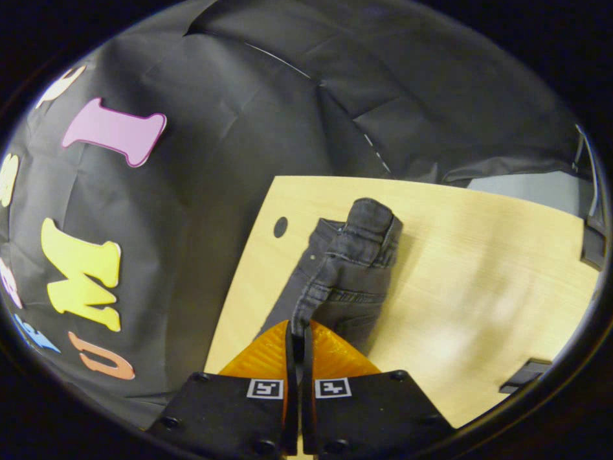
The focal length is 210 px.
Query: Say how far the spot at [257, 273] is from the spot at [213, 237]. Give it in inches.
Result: 7.4 in
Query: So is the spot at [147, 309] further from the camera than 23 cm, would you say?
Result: yes
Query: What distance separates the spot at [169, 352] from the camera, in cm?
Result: 52.4 cm
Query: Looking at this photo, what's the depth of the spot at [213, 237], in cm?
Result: 58.6 cm
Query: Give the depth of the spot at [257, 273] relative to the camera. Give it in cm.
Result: 53.0 cm
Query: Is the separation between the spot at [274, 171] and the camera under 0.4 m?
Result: no
